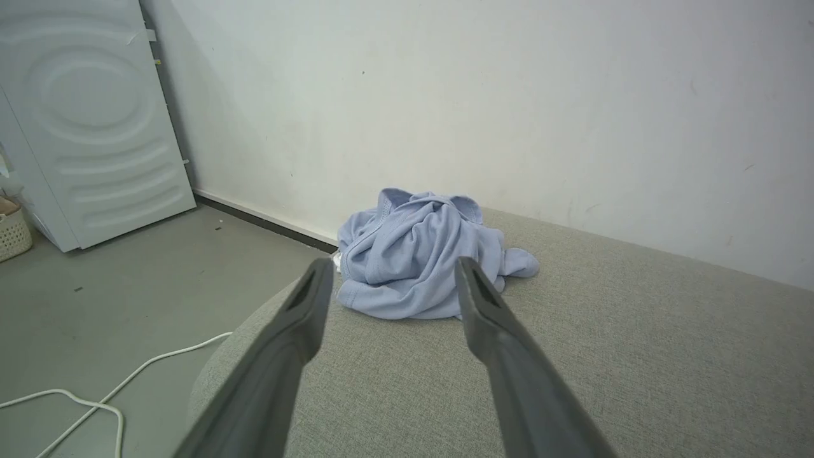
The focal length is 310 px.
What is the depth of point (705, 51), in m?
0.441
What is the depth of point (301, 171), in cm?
102.6
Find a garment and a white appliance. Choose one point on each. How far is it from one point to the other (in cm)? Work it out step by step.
Garment: pixel (419, 257), depth ≈ 31.7 cm
White appliance: pixel (89, 120), depth ≈ 99.7 cm
Difference across the image ≈ 113.6 cm
Depth difference = 99.7 − 31.7 = 68.0 cm
Total distance = √(difference across the image² + depth difference²) = √(113.6² + 68.0²) = 132.4 cm
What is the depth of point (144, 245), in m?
1.197
